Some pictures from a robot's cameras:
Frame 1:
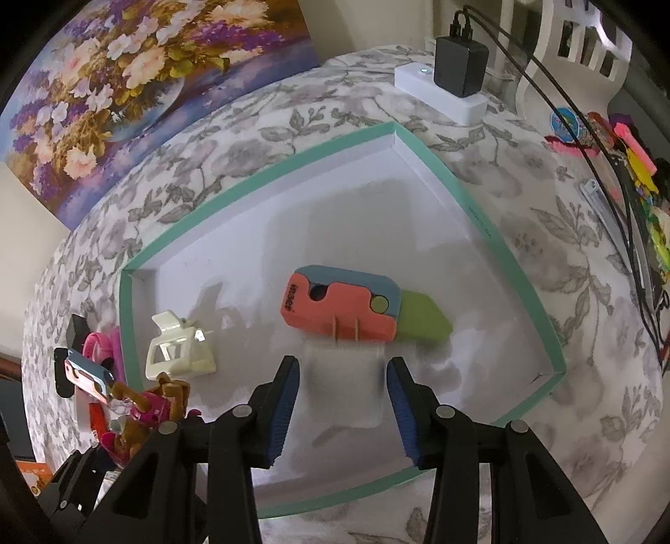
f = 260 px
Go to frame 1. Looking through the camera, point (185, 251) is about 20.7 cm away.
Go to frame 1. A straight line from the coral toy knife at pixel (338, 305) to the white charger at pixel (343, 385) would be 5.0 cm long.
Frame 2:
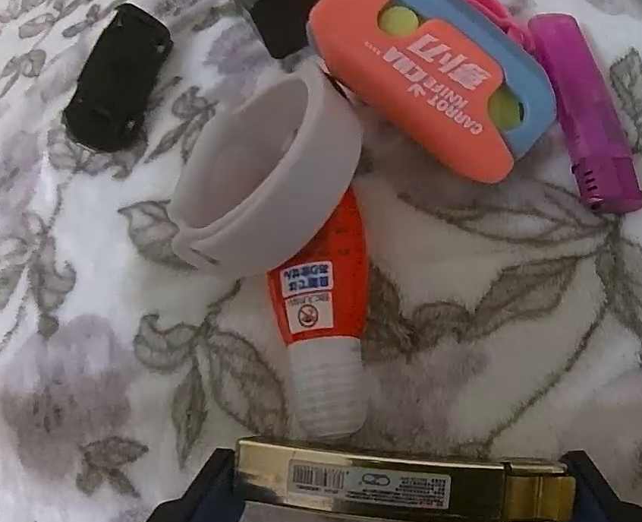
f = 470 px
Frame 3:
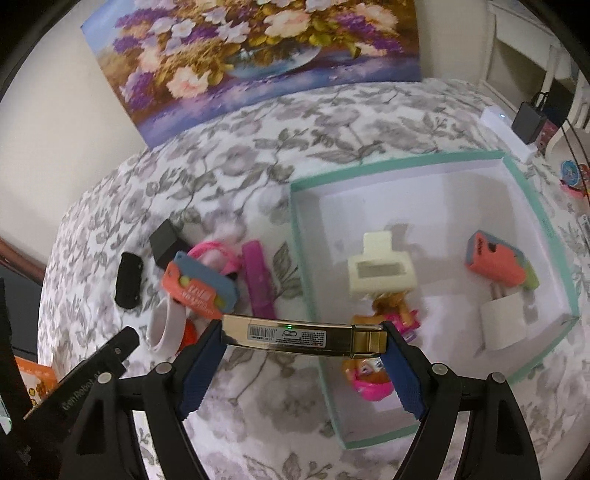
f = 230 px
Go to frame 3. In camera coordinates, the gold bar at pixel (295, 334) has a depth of 9.9 cm.
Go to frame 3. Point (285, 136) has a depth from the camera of 28.4 cm.
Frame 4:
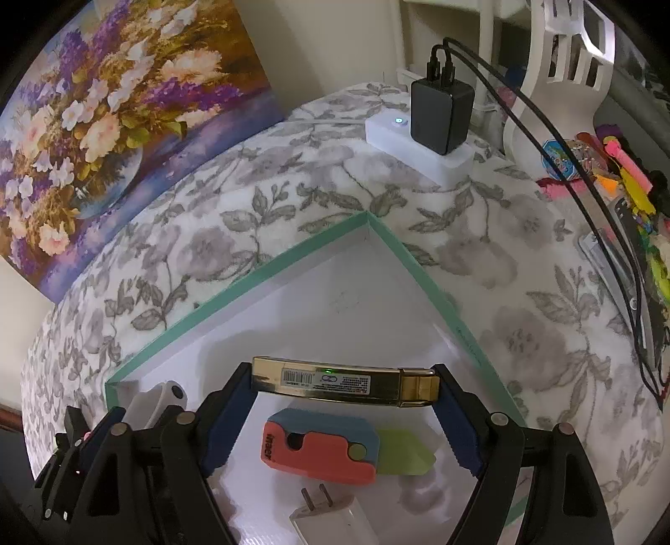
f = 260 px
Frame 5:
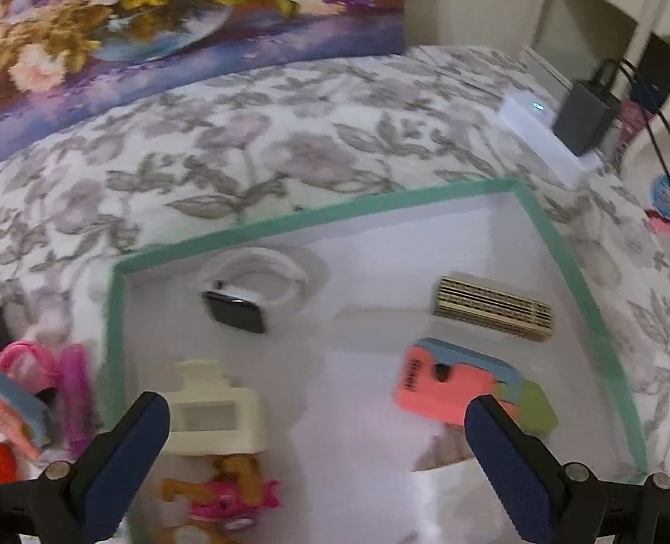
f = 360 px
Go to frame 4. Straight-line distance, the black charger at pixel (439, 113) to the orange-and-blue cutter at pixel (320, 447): 24.8 cm.
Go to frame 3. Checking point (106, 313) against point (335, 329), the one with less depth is point (335, 329).
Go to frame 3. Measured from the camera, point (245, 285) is 21.1 cm away.
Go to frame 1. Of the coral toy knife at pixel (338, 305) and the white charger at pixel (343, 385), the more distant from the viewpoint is the coral toy knife.
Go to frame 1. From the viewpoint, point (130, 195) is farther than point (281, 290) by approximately 9.1 cm.
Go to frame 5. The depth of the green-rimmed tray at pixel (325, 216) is 22.1 cm.
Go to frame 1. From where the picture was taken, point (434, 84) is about 19.8 cm away.
